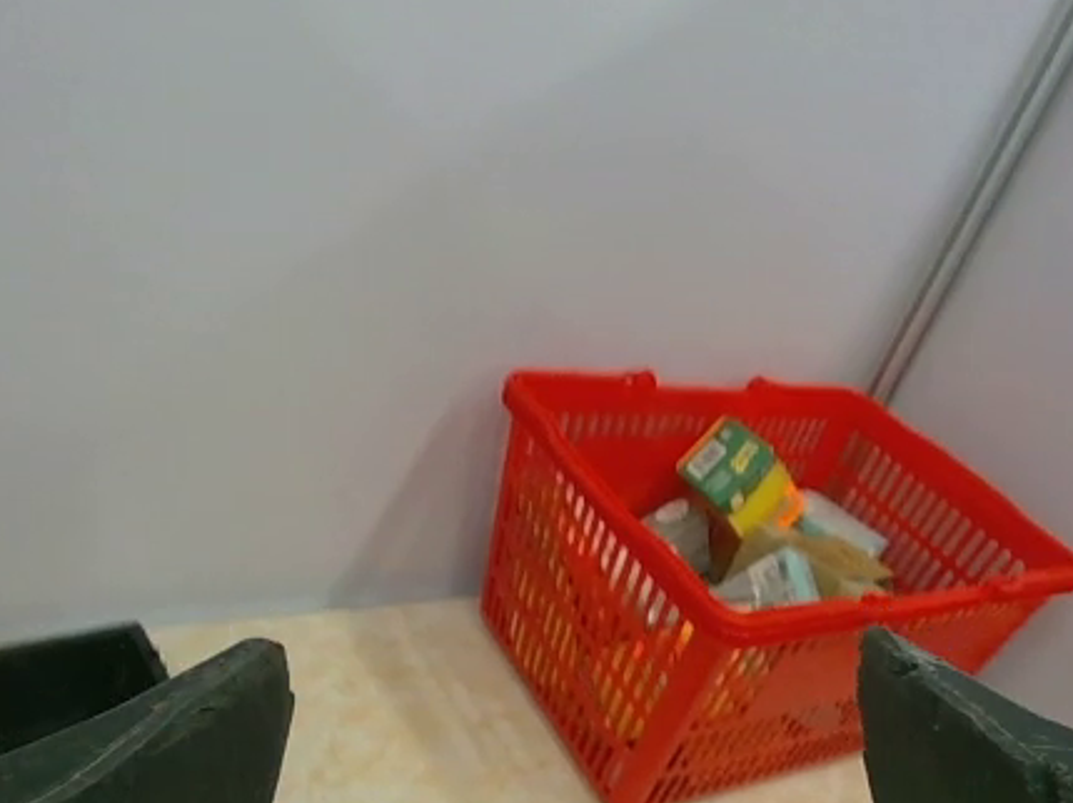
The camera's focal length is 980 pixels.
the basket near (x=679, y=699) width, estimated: 19 inches
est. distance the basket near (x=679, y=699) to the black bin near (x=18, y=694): 17 inches
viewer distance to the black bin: 25 inches
